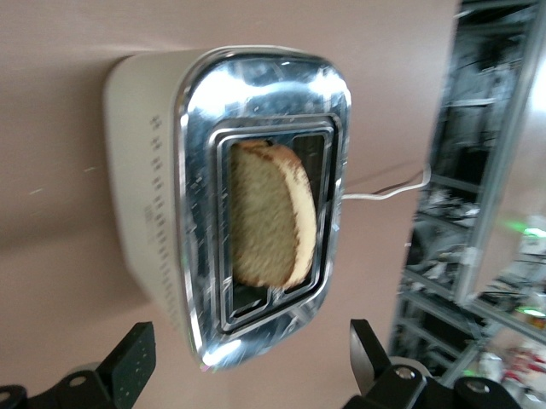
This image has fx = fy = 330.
- From where this photo was taken, how far away is the point at (311, 110) (centimeters)? Round it. Leave out the unit.
= 23
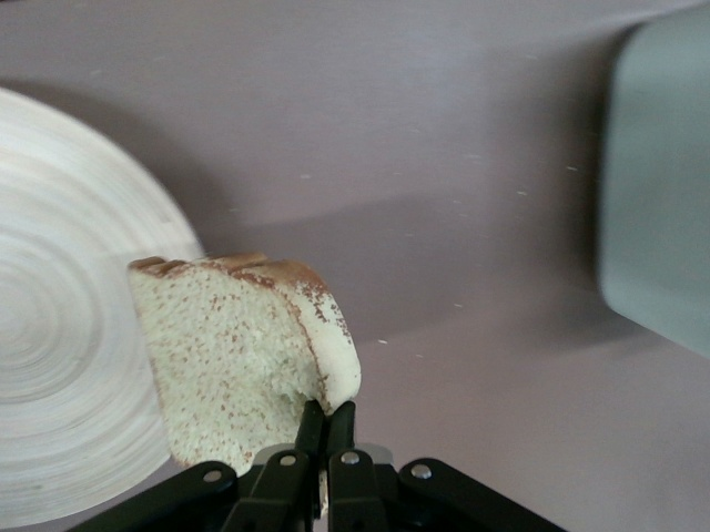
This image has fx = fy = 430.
- From where this photo was taken, how far away is the point at (483, 365) (centimeters)? Round it. Leave out the unit.
= 40
